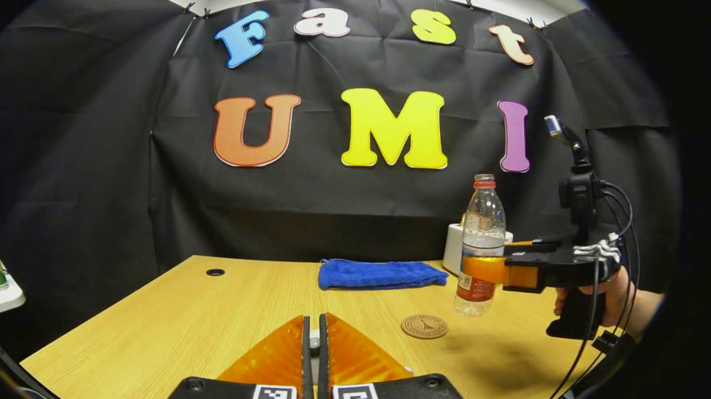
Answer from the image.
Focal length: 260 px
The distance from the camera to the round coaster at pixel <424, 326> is 15.8 inches.
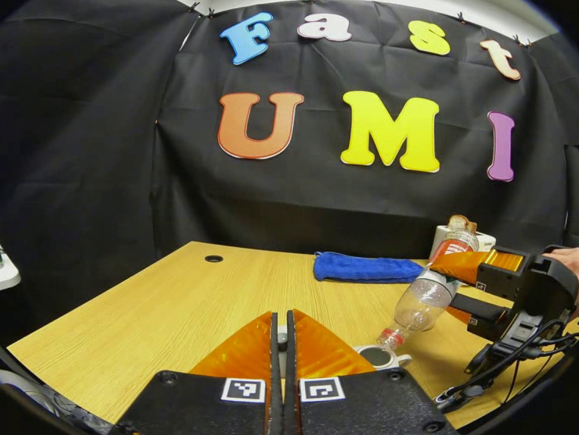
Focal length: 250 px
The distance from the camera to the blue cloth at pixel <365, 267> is 24.7 inches.
